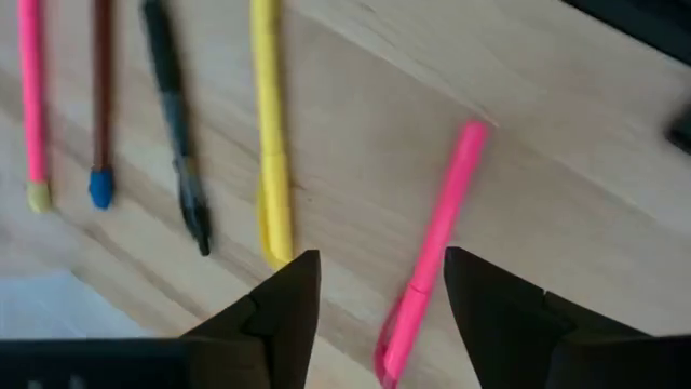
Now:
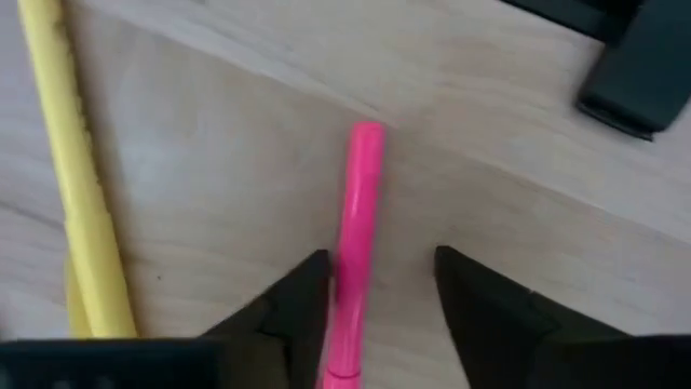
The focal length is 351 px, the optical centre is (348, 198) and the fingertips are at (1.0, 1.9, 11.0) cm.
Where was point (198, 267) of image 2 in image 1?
[334, 198]
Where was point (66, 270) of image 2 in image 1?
[257, 186]
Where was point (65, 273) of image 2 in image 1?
[256, 188]
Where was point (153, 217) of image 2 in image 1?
[313, 160]
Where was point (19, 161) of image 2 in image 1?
[233, 106]
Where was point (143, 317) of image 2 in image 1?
[298, 225]
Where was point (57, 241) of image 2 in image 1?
[255, 166]
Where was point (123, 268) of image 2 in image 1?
[289, 190]
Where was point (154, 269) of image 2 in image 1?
[308, 193]
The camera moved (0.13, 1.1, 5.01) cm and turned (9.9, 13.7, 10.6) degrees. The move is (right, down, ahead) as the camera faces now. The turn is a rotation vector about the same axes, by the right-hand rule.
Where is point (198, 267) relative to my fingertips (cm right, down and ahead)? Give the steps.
Same point in image 1: (334, 198)
Lens distortion: small
Corrected for the turn = (334, 198) rotated by (-9.9, -13.7, -10.6) degrees = (253, 271)
Parallax in x = 253 − 198 = 55 px
Pixels from centre = 253 − 348 = -95 px
Depth = (focal length × move right − pixels from centre × move ahead) / parallax = (351 × 0.13 − (-95) × 5.01) / 55 = (45.63 − (-475.95)) / 55 = 521.58 / 55 = 9.5 cm
Right of the camera = (x − centre x) × depth / focal length = (198 − 348) × 9.5 / 351 = -4.1 cm
Down from the camera = (y − centre y) × depth / focal length = (267 − 198) × 9.5 / 351 = 1.9 cm
Offset = (right, down, depth) − fingertips = (-4.1, 1.9, 9.5) − (1.0, 1.9, 11.0) = (-5.1, 0.0, -1.5) cm
Would the fingertips close on that exact spot? no
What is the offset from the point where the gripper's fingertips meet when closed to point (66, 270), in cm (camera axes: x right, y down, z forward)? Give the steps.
Same point in image 1: (257, 186)
Lens distortion: small
Corrected for the turn = (257, 186) rotated by (-9.9, -13.7, -10.6) degrees = (163, 276)
Parallax in x = 163 − 66 = 97 px
Pixels from centre = 163 − 348 = -185 px
Depth = (focal length × move right − pixels from centre × move ahead) / parallax = (351 × 0.13 − (-185) × 5.01) / 97 = (45.63 − (-926.85)) / 97 = 972.48 / 97 = 10.0 cm
Right of the camera ≈ -8.2 cm
Down from the camera ≈ 2.1 cm
Offset = (right, down, depth) − fingertips = (-8.2, 2.1, 10.0) − (1.0, 1.9, 11.0) = (-9.2, 0.2, -1.0) cm
Would the fingertips close on that exact spot? no
